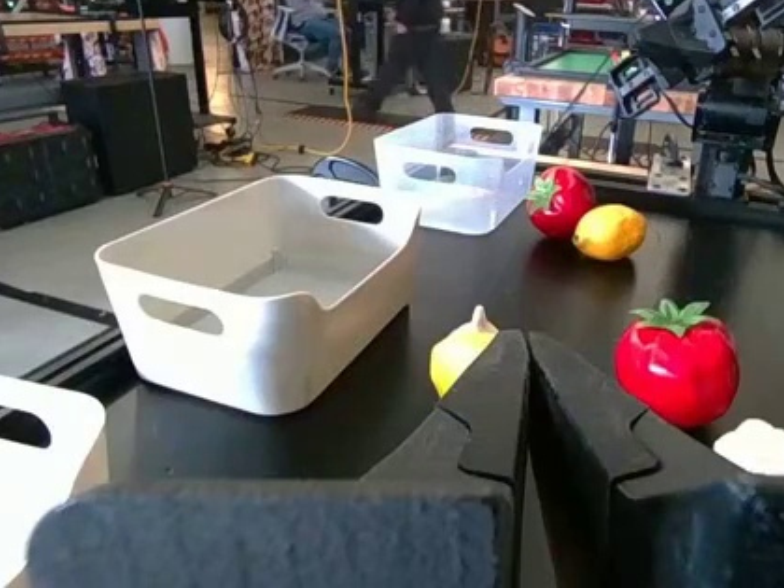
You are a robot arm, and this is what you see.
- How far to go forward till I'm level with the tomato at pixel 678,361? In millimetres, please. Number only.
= 190
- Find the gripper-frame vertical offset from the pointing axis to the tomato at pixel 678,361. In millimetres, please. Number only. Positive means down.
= 107
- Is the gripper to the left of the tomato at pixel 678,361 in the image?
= Yes.
